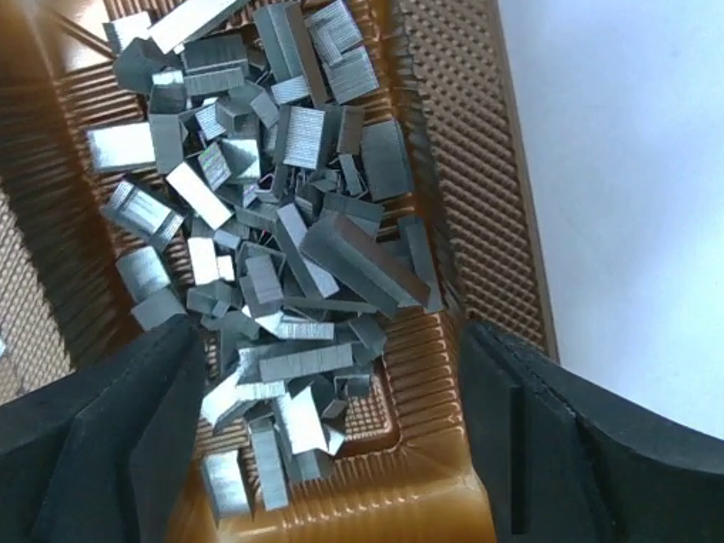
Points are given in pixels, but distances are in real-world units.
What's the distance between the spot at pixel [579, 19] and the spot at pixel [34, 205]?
I get 15.1 cm.
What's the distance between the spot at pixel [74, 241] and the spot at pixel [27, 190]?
I get 1.8 cm.
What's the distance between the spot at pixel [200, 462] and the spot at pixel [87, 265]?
I get 8.0 cm.
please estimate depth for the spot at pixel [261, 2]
It's 16.2 cm away.
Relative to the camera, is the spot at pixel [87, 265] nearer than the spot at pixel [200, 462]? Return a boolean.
True
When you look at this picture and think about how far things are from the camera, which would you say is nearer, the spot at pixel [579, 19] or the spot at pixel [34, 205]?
That would be the spot at pixel [34, 205].
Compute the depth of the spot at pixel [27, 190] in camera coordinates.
It's 14.5 cm away.
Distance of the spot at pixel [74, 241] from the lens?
Maybe 15.8 cm.
